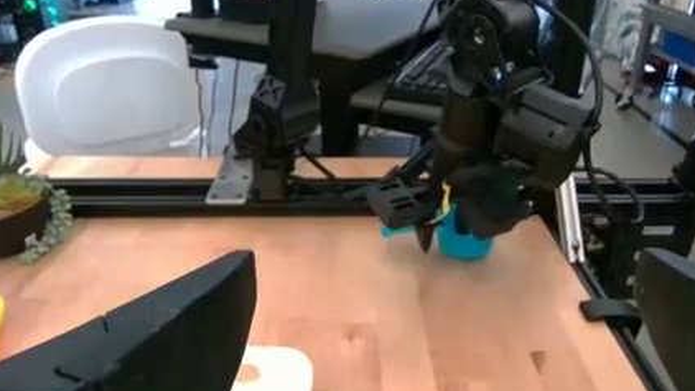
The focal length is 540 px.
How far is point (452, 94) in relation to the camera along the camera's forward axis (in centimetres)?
46.4

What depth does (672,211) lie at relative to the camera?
707mm

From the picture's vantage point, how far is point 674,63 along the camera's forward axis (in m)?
3.240

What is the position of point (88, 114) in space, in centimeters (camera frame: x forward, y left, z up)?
(135.3, 62.6, 19.7)

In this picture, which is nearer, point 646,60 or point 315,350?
point 315,350

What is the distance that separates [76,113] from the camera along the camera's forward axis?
134.3cm

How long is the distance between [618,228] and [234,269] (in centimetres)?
73.3

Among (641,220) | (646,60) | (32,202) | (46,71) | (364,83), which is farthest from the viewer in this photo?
(646,60)

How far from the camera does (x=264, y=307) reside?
55.7 centimetres

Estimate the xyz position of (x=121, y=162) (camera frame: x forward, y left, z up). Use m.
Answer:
(0.848, 0.344, 0.051)

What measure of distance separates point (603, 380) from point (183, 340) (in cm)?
48.1

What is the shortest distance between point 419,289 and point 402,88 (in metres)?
0.419

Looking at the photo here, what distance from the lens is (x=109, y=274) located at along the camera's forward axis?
607mm

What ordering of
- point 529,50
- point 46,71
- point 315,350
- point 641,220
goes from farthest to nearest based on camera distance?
1. point 46,71
2. point 641,220
3. point 315,350
4. point 529,50

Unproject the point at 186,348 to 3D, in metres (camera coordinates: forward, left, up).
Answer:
(0.082, 0.024, -0.023)

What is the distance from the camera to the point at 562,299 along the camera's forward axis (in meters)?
0.562

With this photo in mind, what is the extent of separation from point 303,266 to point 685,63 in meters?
3.308

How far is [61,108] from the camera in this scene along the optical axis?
1.327m

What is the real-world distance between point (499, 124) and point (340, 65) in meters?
0.532

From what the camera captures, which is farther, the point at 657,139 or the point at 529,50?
the point at 657,139

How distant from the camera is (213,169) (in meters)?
0.830

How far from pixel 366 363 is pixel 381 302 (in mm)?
86

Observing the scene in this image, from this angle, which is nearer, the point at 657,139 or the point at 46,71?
the point at 46,71
